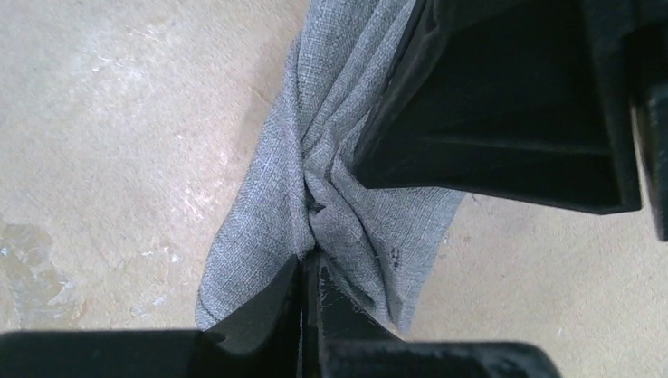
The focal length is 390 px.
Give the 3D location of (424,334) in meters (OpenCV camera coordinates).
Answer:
(0.041, 0.067, 0.177)

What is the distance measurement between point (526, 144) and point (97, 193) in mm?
149

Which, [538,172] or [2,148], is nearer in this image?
[538,172]

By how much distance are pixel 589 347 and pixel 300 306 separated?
0.536 ft

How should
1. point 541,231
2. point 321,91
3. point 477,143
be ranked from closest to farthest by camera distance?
point 477,143 → point 321,91 → point 541,231

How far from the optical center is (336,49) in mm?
130

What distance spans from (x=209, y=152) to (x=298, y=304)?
7.4 cm

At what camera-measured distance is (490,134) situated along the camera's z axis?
9.2 centimetres

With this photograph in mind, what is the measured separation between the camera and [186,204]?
0.153 meters

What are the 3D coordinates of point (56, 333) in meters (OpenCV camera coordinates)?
(-0.025, 0.013, 0.034)

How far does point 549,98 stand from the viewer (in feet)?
0.272

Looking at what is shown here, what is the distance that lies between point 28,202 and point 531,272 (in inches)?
8.30

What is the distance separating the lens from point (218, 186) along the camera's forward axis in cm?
15.2

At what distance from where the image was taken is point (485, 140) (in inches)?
3.67

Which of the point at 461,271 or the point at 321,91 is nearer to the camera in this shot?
the point at 321,91

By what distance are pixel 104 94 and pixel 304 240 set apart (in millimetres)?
90

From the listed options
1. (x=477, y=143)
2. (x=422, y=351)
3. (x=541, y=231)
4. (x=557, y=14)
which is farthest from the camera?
(x=541, y=231)

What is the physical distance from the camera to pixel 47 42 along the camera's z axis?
5.28 inches

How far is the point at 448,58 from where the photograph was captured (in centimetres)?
7.8

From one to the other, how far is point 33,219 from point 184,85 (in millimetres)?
81

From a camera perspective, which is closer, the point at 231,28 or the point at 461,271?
the point at 231,28

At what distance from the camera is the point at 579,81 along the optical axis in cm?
7.7

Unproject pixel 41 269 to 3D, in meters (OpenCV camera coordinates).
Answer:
(-0.119, 0.033, 0.155)
